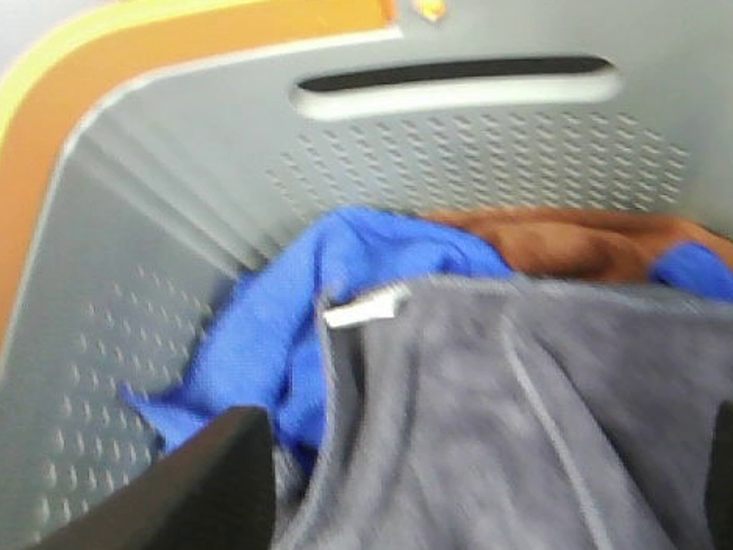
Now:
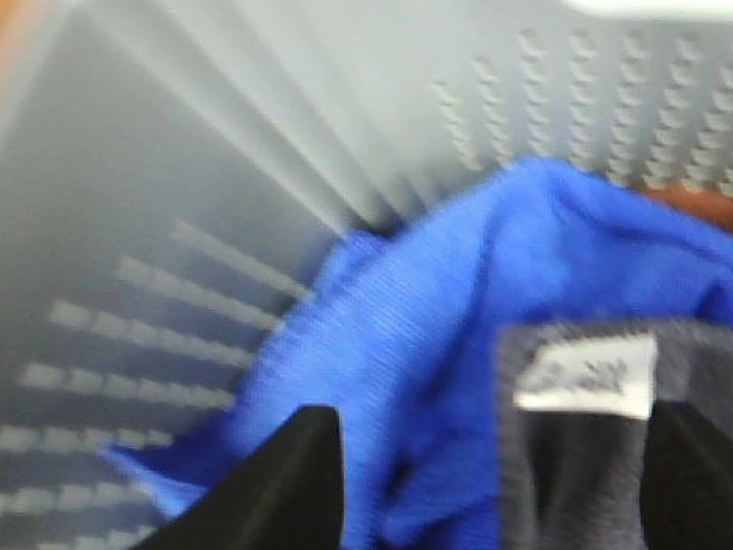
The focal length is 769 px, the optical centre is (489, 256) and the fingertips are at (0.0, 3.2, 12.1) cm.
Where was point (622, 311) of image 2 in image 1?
[396, 279]
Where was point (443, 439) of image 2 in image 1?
[305, 368]
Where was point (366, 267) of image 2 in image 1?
[249, 286]
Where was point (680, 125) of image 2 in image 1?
[409, 172]
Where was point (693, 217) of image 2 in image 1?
[442, 225]
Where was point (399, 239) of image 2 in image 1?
[266, 268]
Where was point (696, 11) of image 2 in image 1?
[376, 111]
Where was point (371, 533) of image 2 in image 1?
[271, 423]
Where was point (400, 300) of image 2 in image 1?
[271, 298]
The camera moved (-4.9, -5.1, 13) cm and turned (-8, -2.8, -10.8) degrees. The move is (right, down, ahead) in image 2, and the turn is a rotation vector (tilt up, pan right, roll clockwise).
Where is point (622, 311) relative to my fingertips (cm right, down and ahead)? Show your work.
Match in image 1: (396, 279)
Lens distortion: small
Without the rotation = (396, 279) rotated by (8, 2.8, 10.8) degrees = (441, 158)
Shift in x = 441 - 622 = -181 px
Pixels from centre = 441 - 489 = -48 px
Depth = (focal length * move right - pixels from centre * move ahead) / shift = (769 * (-4.9) - (-48) * 13) / (-181) = (-3768.1 - (-624)) / (-181) = -3144.1 / (-181) = 17.4 cm
Right of the camera = (x - centre x) * depth / focal length = (622 - 489) * 17.4 / 769 = 3.0 cm
Down from the camera = (y - centre y) * depth / focal length = (311 - 256) * 17.4 / 769 = 1.2 cm
From the fingertips = (right, down, depth) - fingertips = (3.0, 1.2, 17.4) - (0.0, 3.2, 12.1) = (3.0, -2.0, 5.3) cm
Is that point where the fingertips would close? no
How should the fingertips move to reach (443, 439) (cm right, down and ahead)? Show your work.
Match in image 1: (305, 368)
Lens distortion: small
Without the rotation = (305, 368) rotated by (8, 2.8, 10.8) degrees = (338, 228)
Shift in y = 228 - 439 = -211 px
Pixels from centre = 228 - 256 = -28 px
Depth = (focal length * move down - pixels from centre * move ahead) / shift = (769 * (-5.1) - (-28) * 13) / (-211) = (-3921.9 - (-364)) / (-211) = -3557.9 / (-211) = 16.9 cm
Right of the camera = (x - centre x) * depth / focal length = (443 - 489) * 16.9 / 769 = -1.0 cm
Down from the camera = (y - centre y) * depth / focal length = (439 - 256) * 16.9 / 769 = 4.0 cm
From the fingertips = (right, down, depth) - fingertips = (-1.0, 4.0, 16.9) - (0.0, 3.2, 12.1) = (-1.0, 0.8, 4.8) cm
Is that point where the fingertips would close? no
